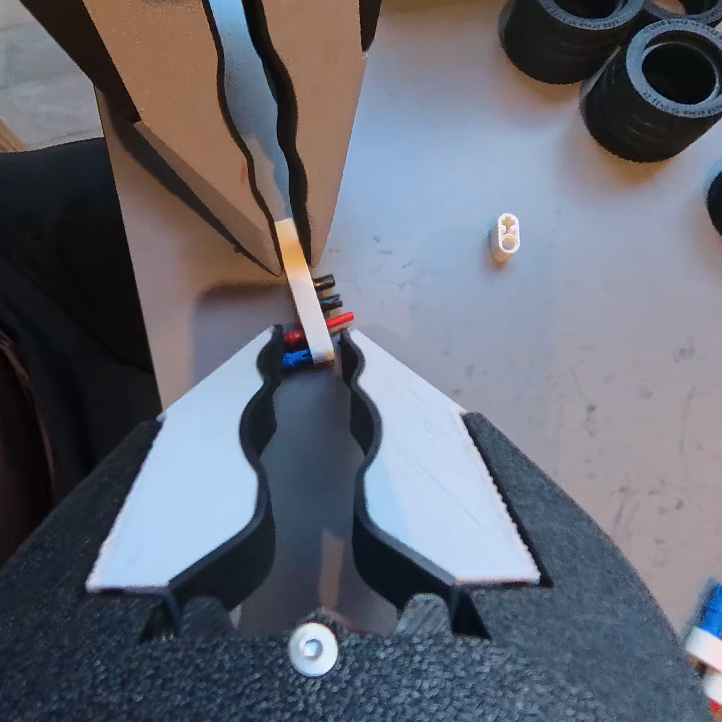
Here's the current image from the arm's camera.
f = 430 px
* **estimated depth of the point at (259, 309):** 155 mm.
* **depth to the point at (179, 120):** 107 mm.
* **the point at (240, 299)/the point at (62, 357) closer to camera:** The point at (240, 299).
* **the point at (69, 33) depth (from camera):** 89 mm.
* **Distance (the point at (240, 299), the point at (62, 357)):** 160 mm.
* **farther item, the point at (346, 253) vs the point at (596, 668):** The point at (346, 253).
